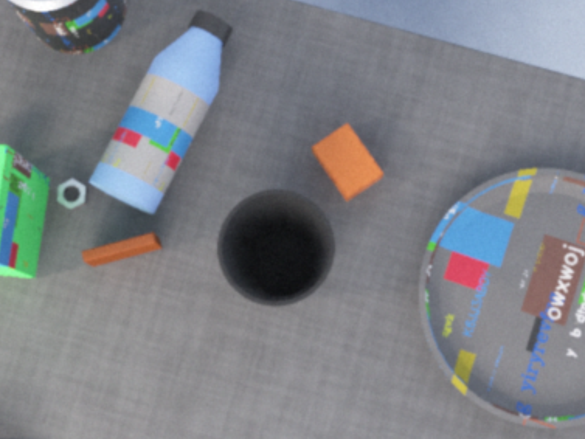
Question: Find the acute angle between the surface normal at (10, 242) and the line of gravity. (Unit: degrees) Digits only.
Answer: 90

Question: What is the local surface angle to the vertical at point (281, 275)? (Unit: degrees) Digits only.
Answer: 90

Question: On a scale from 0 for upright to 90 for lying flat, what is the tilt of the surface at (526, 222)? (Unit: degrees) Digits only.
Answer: 90

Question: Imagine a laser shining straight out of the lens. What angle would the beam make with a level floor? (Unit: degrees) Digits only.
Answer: 81

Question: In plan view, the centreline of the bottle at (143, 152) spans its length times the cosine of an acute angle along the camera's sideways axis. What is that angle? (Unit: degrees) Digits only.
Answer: 64

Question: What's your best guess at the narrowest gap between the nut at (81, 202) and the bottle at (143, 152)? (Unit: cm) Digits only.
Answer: 0.9

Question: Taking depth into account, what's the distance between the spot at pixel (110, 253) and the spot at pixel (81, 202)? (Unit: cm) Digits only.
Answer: 5.4

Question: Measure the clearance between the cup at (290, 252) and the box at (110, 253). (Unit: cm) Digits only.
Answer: 5.7

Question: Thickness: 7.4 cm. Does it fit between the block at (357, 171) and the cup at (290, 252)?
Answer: no

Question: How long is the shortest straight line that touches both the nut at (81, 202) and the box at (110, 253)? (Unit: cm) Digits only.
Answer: 3.6

